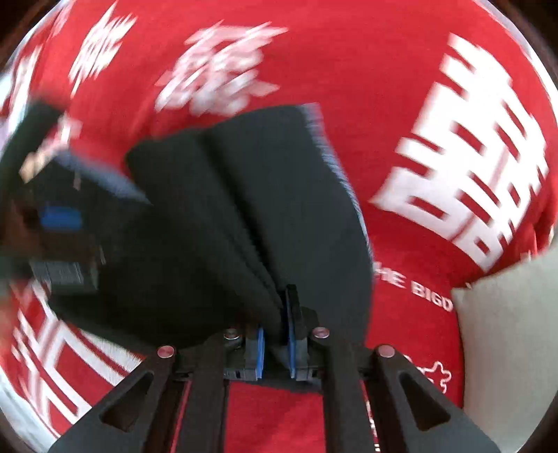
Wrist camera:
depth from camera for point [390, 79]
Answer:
about 17.9 cm
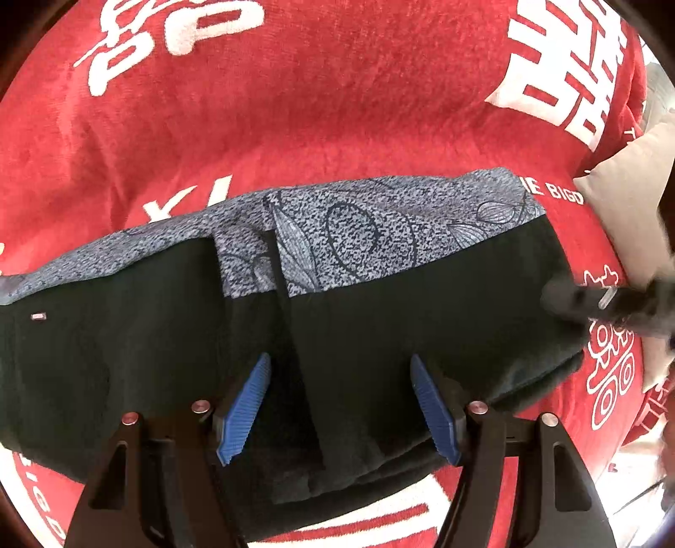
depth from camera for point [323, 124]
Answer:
about 19.2 cm
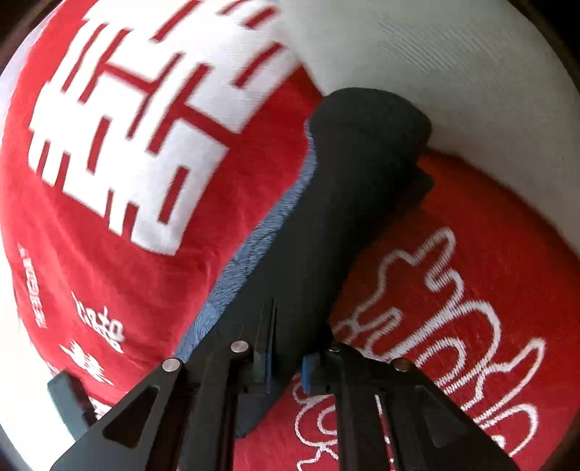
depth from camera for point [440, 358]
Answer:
about 9.4 cm
